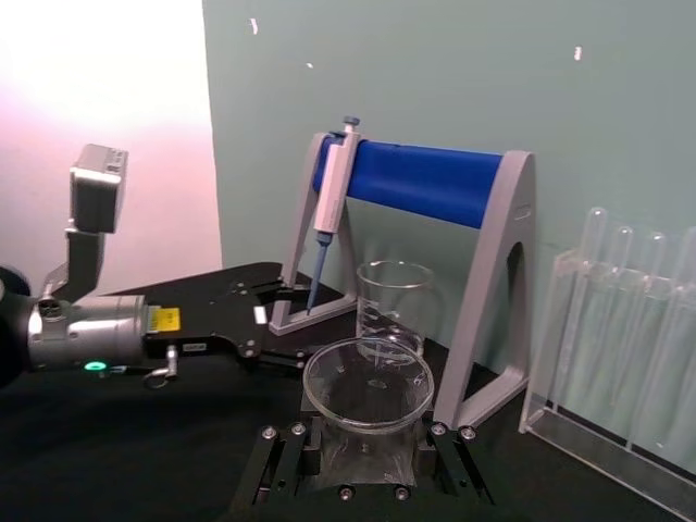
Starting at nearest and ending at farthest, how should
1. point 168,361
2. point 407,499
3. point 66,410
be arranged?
point 407,499
point 168,361
point 66,410

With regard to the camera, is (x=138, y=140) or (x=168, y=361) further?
(x=138, y=140)

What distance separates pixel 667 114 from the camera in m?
0.350

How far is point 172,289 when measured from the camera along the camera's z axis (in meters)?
0.734

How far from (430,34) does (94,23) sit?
690 mm

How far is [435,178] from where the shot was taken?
0.426m

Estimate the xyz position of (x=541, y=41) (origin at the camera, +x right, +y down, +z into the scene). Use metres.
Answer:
(0.191, -0.215, 0.415)

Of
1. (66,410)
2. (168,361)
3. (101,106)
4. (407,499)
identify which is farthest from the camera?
(101,106)

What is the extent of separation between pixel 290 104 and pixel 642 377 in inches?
25.52

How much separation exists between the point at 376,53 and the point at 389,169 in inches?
8.48

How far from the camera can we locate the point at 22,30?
76.2cm

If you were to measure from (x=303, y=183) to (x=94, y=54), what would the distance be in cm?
60.1

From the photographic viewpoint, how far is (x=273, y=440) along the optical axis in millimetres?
143

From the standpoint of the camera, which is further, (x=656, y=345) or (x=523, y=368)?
(x=523, y=368)

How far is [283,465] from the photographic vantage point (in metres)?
0.132

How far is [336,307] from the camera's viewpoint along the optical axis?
66.7 cm

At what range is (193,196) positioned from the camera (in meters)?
1.039

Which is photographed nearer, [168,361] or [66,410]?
[168,361]

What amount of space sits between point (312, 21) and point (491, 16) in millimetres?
328

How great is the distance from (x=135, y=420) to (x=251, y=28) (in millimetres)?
712

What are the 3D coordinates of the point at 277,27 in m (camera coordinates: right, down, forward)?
(-0.118, -0.410, 0.745)

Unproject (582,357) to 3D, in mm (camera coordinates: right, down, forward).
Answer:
(244, 99, 438)

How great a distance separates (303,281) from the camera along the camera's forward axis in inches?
31.20
